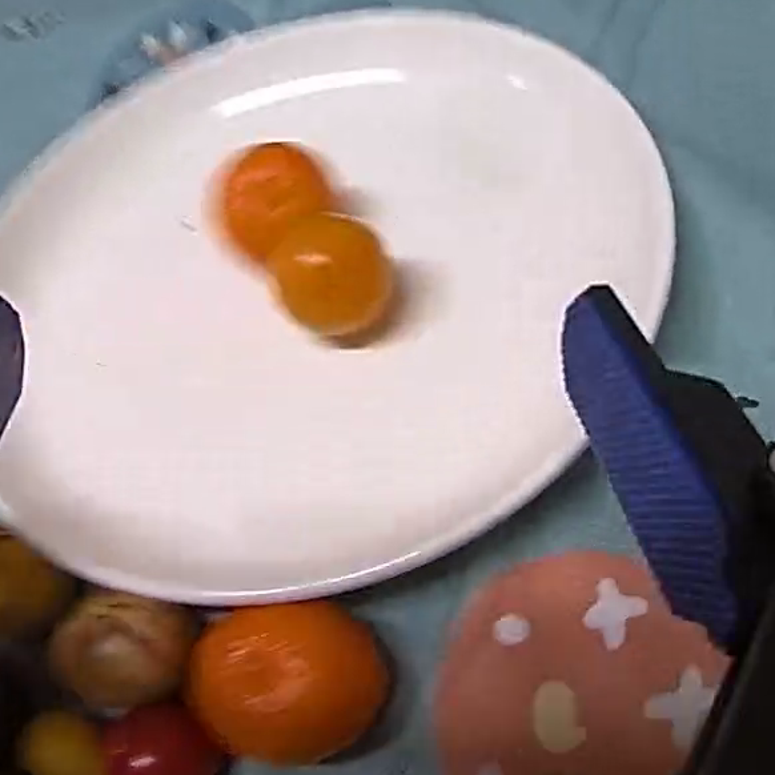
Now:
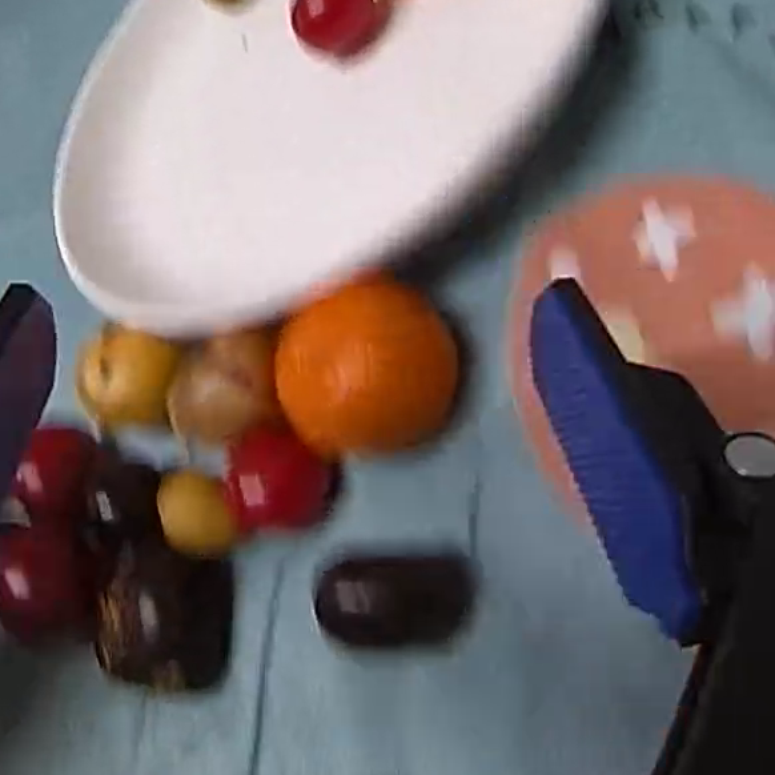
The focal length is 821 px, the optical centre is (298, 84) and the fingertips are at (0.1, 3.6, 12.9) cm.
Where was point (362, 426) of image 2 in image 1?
[278, 739]
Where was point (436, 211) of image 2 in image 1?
[408, 555]
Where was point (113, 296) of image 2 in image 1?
[9, 499]
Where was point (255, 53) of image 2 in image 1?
[206, 257]
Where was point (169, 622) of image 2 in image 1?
out of view
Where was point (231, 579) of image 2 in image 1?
out of view
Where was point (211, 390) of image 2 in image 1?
[113, 649]
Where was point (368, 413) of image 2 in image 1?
[288, 728]
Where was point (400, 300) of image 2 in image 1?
[340, 623]
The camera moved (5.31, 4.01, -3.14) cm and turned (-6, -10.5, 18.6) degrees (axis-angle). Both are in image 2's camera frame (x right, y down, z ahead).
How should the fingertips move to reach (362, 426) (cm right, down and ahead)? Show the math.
Match in image 1: (278, 739)
Lens distortion: too large to triangulate
Estimated depth ≈ 18.2 cm
Right of the camera ≈ 1.5 cm
Down from the camera ≈ 8.1 cm
From the fingertips = (right, down, depth) − fingertips = (1.5, 8.1, 18.2) − (0.1, 3.6, 12.9) = (1.4, 4.5, 5.3) cm
Would the fingertips close on that exact spot? no
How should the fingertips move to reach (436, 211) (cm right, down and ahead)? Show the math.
Match in image 1: (408, 555)
Lens distortion: too large to triangulate
Estimated depth ≈ 19.6 cm
Right of the camera = (x − centre x) × depth ÷ focal length = (436 − 298) × 19.6 ÷ 821 = 3.3 cm
Down from the camera = (y − centre y) × depth ÷ focal length = (211 − 84) × 19.6 ÷ 821 = 3.0 cm
From the fingertips = (right, down, depth) − fingertips = (3.3, 3.0, 19.6) − (0.1, 3.6, 12.9) = (3.2, -0.6, 6.7) cm
Would the fingertips close on that exact spot? no
